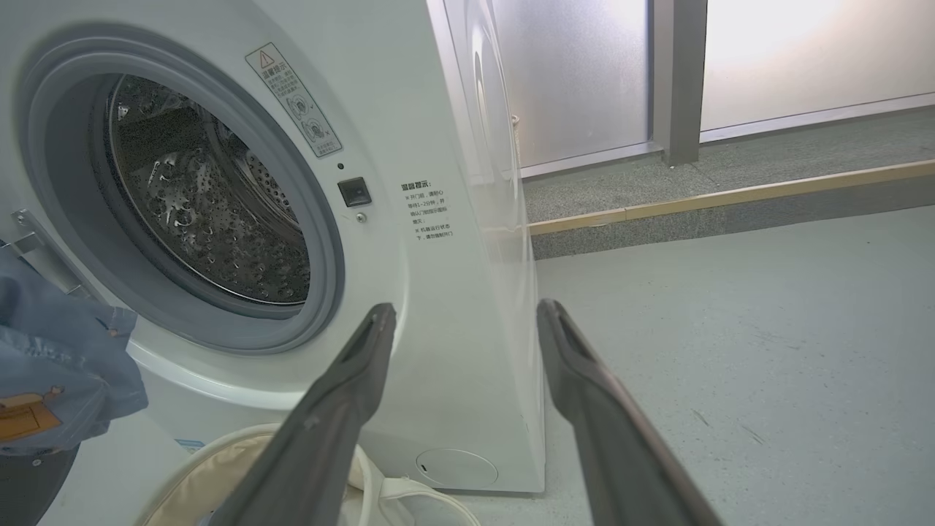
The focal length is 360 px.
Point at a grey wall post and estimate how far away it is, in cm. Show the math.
Pixel: (680, 92)
Edge pixels: (653, 81), (702, 83)
Size in the image = √((702 − 653)² + (83 − 81)²) = 49 px
Real size ≈ 13.5 cm
Depth = focal length × real size ÷ size in the image = 360 × 13.5 ÷ 49 = 99.2 cm
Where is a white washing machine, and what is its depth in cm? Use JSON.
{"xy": [222, 107], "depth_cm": 26.6}
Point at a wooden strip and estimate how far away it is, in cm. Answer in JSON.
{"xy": [777, 192], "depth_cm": 85.9}
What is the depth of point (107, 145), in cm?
38.9
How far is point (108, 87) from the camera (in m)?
0.34
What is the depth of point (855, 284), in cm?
70.0
